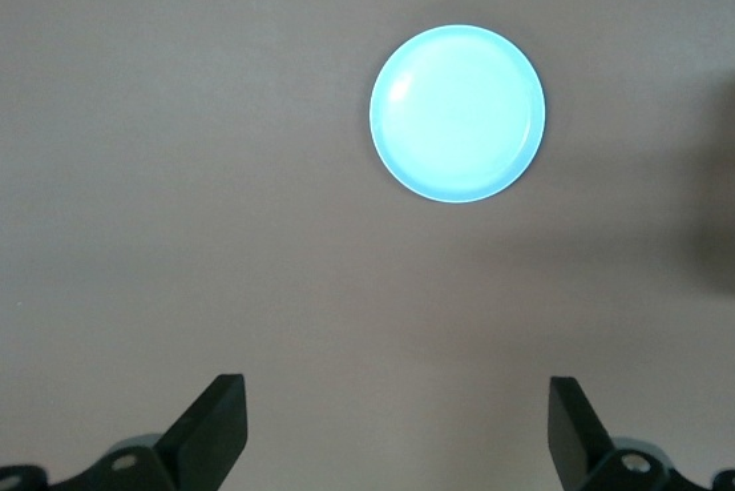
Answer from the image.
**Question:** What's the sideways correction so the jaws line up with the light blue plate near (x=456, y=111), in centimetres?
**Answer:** right: 3.9 cm

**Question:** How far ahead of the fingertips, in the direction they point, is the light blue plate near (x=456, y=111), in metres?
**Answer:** about 0.410 m

